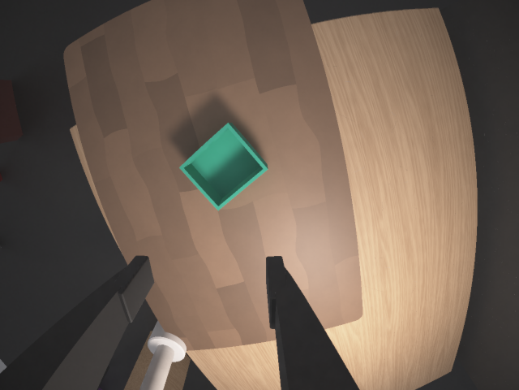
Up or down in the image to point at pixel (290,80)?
Up.
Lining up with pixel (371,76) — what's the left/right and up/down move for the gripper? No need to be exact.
20 cm to the right / 15 cm up.
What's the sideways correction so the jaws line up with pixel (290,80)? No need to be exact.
8 cm to the right.
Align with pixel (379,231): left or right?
Right.
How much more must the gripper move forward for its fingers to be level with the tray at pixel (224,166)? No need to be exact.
29 cm.
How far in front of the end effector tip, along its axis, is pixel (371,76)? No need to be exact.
29 cm.
